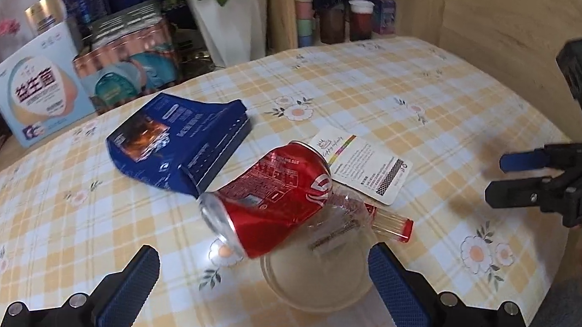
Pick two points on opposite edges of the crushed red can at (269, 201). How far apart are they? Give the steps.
Physical size: about 9.8 cm
Edges: (216, 235), (328, 165)
Size in the image = sqrt((328 - 216)^2 + (235 - 165)^2) = 132 px
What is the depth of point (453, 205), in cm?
20.8
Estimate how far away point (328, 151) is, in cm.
26.3
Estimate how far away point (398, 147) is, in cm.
27.3
